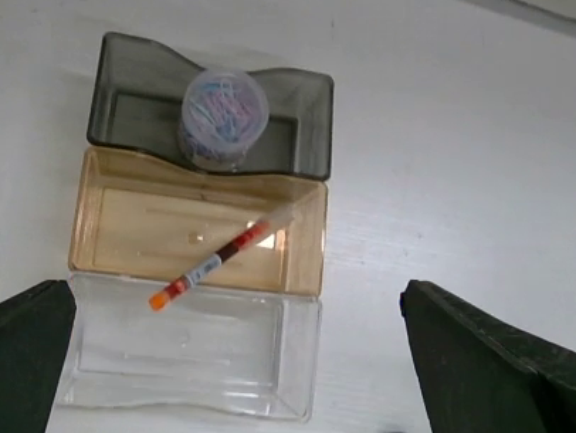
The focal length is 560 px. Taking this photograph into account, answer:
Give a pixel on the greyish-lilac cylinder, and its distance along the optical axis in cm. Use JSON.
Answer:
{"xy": [223, 117], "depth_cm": 38.3}

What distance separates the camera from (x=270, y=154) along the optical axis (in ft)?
1.452

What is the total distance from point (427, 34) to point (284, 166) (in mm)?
188

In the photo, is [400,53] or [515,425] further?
[400,53]

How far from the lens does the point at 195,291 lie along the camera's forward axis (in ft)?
1.321

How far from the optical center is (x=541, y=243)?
1.642 ft

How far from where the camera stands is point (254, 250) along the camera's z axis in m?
0.423

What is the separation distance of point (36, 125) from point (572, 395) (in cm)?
39.8

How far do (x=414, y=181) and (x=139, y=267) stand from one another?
0.780ft

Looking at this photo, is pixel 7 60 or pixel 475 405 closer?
pixel 475 405

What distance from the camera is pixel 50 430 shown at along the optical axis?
1.180ft

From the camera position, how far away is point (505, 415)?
0.091 m

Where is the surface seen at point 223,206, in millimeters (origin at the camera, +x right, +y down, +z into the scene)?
(-50, -7, 423)

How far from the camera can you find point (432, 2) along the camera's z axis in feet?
1.690

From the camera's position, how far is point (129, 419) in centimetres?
37.6

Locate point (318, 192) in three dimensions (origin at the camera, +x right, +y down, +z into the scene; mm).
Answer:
(20, -16, 383)

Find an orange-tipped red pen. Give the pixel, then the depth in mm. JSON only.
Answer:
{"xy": [220, 259], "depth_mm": 371}

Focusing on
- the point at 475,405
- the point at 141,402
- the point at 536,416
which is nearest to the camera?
the point at 536,416

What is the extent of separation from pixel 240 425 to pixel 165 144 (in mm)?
215
